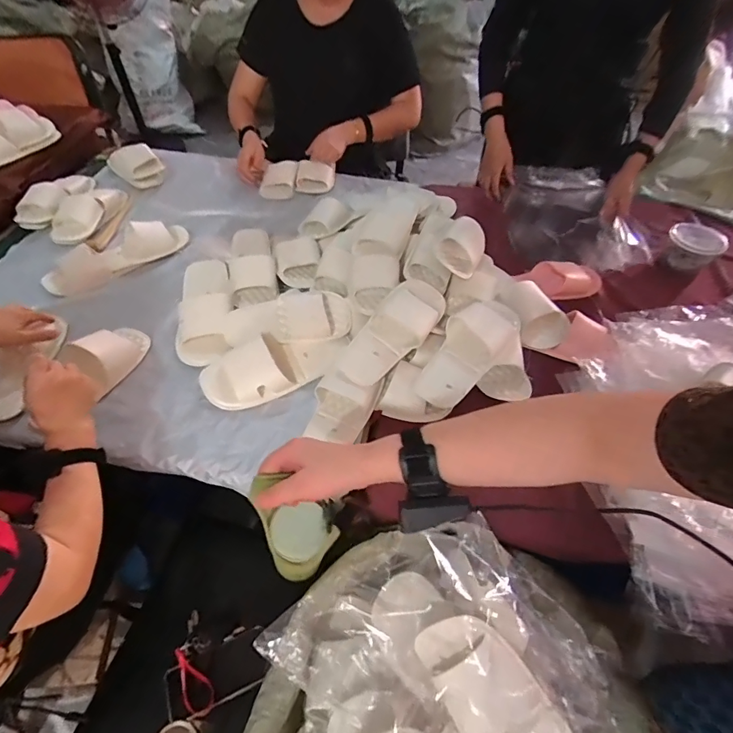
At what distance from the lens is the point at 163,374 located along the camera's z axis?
81.8 cm

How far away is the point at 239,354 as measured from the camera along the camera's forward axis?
2.529ft

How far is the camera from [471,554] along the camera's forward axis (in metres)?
0.551

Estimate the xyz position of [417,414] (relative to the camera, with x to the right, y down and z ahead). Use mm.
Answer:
(86, 81, 737)

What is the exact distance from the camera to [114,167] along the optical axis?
1.338 m

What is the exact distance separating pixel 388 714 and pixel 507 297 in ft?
2.349

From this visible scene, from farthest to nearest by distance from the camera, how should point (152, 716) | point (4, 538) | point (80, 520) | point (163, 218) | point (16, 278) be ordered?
point (163, 218), point (16, 278), point (152, 716), point (80, 520), point (4, 538)

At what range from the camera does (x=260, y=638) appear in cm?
45.5

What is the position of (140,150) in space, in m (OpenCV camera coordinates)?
(-0.671, -0.639, 1.283)

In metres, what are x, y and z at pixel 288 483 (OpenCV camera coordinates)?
(-0.080, 0.119, 0.439)

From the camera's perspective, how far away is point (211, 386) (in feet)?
2.508

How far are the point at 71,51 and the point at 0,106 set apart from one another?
3.970 feet

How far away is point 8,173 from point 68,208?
204 millimetres

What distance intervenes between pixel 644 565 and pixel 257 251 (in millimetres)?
924

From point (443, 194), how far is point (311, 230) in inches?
18.18

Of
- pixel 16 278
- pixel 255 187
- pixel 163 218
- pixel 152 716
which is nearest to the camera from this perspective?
pixel 152 716

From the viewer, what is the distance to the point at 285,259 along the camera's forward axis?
0.941 m

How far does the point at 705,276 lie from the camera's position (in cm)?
100.5

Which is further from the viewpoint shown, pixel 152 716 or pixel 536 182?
pixel 536 182

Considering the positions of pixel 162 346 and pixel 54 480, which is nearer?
pixel 54 480

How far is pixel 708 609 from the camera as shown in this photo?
0.548 m

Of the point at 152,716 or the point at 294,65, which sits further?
the point at 294,65

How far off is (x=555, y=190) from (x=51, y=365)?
1371 millimetres
